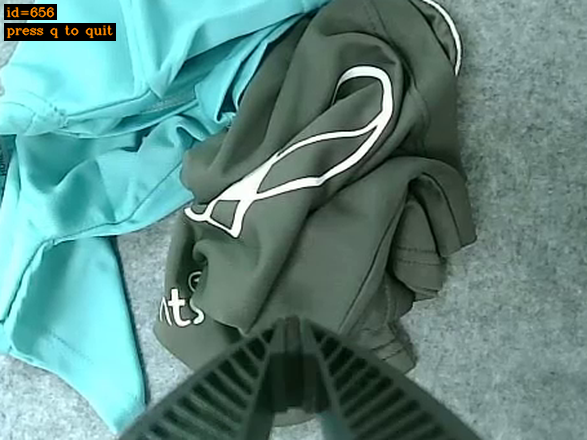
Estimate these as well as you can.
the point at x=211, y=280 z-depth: 223 mm
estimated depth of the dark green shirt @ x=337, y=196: 225 mm
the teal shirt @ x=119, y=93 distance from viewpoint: 241 mm
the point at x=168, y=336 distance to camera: 247 mm
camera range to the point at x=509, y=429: 264 mm
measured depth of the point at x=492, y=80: 254 mm
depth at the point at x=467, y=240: 245 mm
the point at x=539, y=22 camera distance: 251 mm
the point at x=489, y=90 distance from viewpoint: 254 mm
